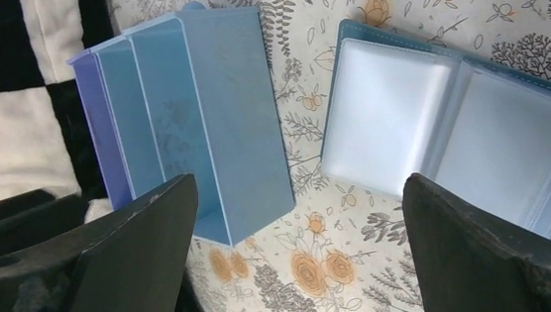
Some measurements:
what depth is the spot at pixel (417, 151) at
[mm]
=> approximately 250 mm
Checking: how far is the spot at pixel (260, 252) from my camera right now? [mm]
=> approximately 422 mm
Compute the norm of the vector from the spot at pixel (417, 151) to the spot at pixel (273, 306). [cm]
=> approximately 25.2 cm
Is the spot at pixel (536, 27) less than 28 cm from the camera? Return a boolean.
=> true
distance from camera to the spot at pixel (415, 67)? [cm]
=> approximately 22.2 cm
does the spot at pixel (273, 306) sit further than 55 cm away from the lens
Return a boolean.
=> false
